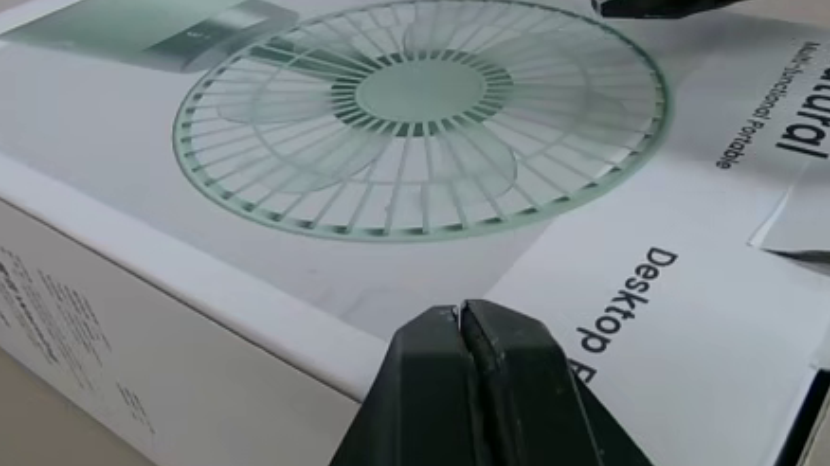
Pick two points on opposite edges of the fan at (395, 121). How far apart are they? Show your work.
True size ≈ 9.9 cm
Opposite edges: (174, 141), (665, 98)
Size in pixels = √((665 - 174)² + (141 - 98)²) = 493 px
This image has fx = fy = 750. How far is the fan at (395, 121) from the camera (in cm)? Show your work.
Distance from the camera = focal length × true size / size in pixels = 750 × 9.9 / 493 = 15.1 cm
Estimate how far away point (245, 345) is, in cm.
11.5
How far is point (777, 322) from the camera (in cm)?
10.4
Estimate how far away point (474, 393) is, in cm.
7.6
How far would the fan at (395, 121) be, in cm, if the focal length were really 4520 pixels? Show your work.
Distance from the camera = focal length × true size / size in pixels = 4520 × 9.9 / 493 = 90.8 cm
